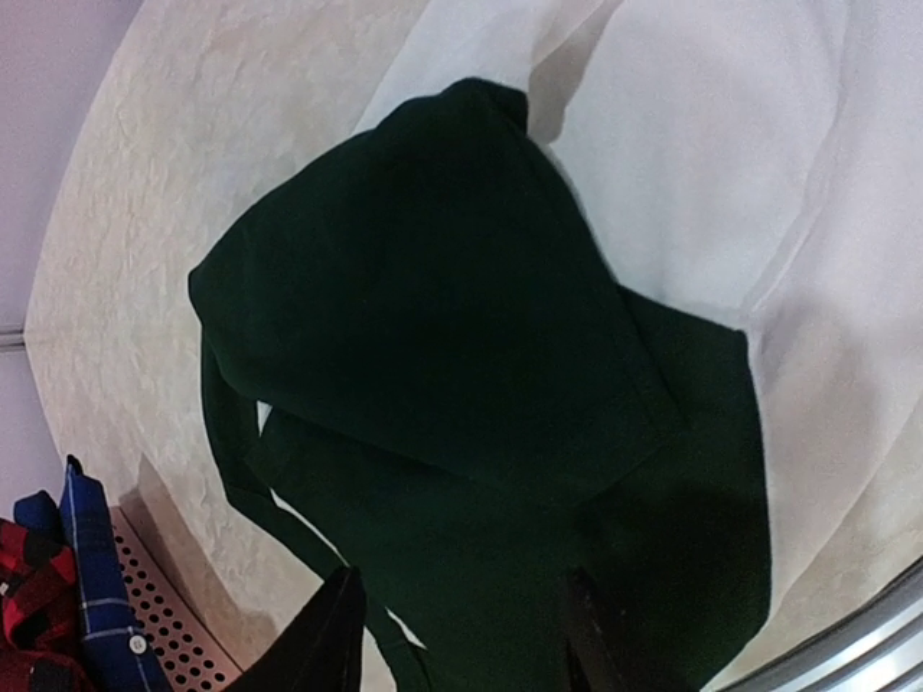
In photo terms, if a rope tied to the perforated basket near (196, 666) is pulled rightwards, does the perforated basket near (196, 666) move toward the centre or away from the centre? toward the centre
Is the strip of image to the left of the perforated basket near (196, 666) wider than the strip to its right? no
